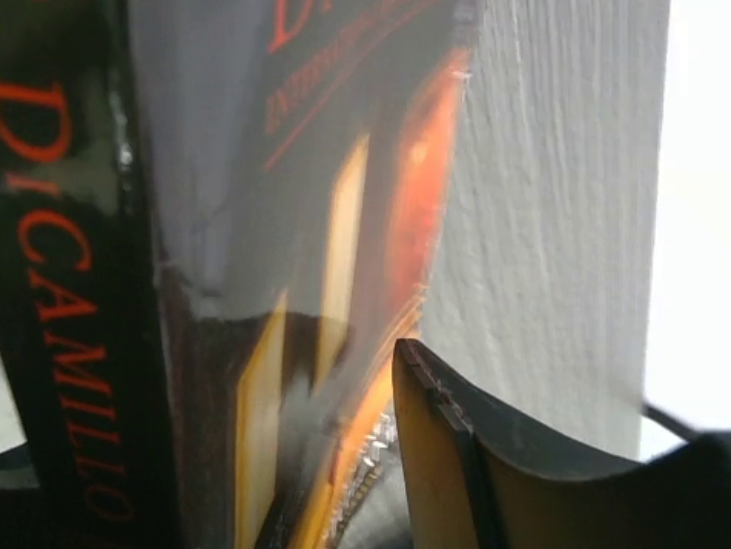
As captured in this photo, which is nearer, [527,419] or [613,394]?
[527,419]

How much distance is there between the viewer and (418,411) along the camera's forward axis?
11.1 centimetres

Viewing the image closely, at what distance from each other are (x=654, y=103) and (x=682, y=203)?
58 mm

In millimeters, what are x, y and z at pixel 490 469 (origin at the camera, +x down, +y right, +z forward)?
(23, 14, 71)

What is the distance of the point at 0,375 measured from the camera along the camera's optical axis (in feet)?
0.482

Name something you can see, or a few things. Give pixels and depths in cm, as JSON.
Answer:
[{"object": "book", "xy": [197, 285], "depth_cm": 5.4}]

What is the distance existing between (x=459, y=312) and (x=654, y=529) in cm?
20.7

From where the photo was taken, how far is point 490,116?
8.34 inches

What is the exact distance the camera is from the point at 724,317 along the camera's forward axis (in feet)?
1.056

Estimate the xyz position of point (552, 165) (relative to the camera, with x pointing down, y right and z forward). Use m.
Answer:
(-0.043, 0.074, 0.245)

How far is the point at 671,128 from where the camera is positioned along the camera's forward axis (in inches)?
10.97

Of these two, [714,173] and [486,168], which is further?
[714,173]

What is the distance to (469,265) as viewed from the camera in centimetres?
24.0

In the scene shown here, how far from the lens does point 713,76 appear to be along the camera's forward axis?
0.820 feet

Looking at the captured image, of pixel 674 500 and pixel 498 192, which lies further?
pixel 498 192

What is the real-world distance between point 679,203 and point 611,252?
0.131ft

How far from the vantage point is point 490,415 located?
0.312ft

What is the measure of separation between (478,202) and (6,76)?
0.202 metres
